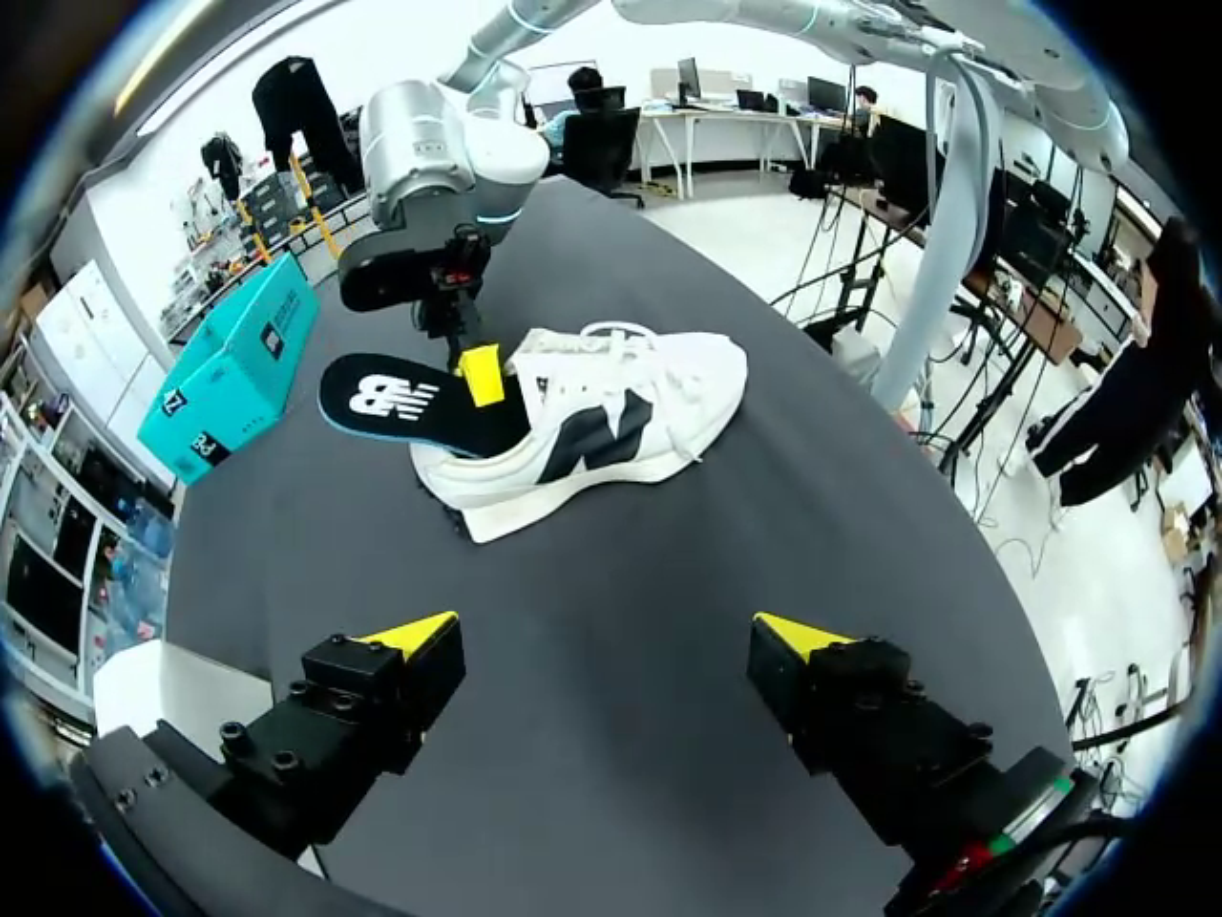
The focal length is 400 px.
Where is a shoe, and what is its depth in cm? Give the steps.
Pixel: (631, 402)
Edges: (553, 333), (605, 483)
Apparent size = √((605 − 553)² + (483 − 333)²) = 159 px
Real size ≈ 12.4 cm
Depth = focal length × real size / apparent size = 400 × 12.4 / 159 = 31.2 cm
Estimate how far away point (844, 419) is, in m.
0.341
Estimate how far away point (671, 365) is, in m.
0.302
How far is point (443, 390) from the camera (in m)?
0.261
